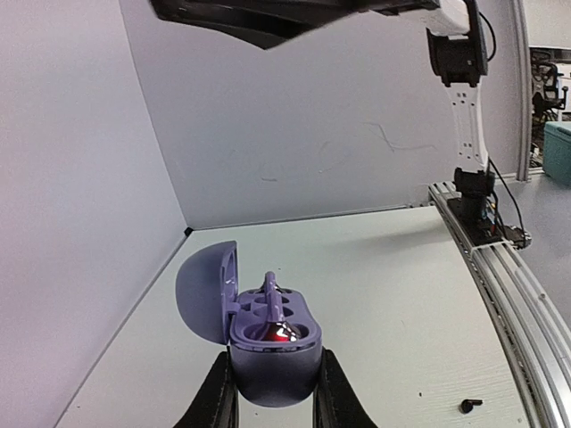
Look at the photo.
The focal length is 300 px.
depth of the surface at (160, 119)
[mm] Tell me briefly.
Roughly 805 mm from the viewpoint.
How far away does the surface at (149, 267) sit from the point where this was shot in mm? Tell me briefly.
737 mm, roughly.
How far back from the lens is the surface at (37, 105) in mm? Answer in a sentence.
I'd estimate 423 mm.
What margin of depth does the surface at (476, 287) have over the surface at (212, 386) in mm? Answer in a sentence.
That's about 378 mm.
